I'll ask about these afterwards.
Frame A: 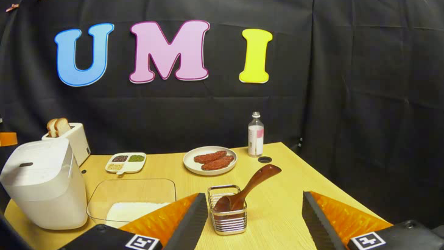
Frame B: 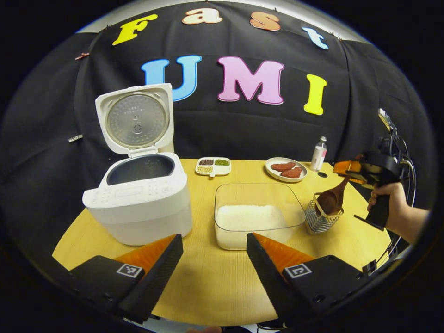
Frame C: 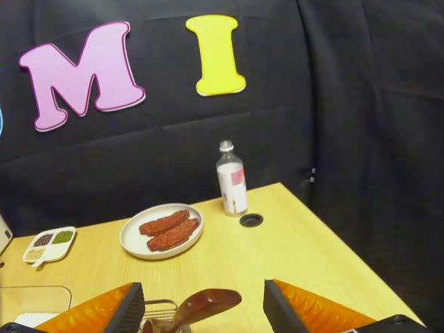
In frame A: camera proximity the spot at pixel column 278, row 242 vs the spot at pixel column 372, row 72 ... spot at pixel column 278, row 242
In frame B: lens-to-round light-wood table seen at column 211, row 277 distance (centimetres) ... 23.0
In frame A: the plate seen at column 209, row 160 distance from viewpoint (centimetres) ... 72.3
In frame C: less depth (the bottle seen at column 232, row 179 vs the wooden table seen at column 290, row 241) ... wooden table
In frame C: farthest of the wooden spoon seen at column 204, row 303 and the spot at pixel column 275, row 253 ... spot at pixel column 275, row 253
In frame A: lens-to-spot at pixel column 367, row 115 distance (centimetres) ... 70.9
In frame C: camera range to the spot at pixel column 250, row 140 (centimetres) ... 81.3
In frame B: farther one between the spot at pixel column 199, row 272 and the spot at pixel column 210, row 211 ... spot at pixel column 210, row 211
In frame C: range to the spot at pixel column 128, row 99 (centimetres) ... 64.6
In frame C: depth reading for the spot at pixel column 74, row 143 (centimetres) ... 63.1
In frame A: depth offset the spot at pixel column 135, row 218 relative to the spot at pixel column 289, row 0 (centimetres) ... -48.7
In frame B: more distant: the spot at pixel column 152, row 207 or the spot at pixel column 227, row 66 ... spot at pixel column 227, row 66
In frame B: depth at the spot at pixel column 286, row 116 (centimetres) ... 72.5
